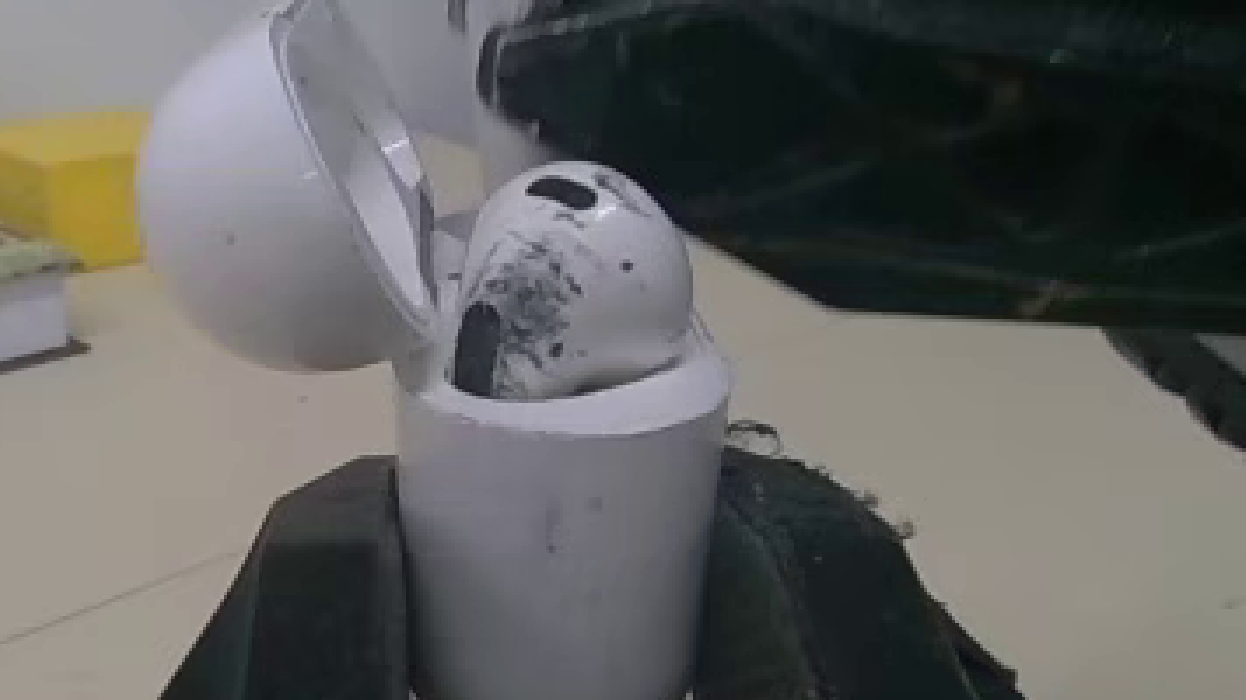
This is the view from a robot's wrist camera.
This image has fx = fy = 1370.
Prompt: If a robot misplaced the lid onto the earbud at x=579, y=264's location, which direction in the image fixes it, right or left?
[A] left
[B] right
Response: [A]

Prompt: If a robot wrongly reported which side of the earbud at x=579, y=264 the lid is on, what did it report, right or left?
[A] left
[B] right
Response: [B]

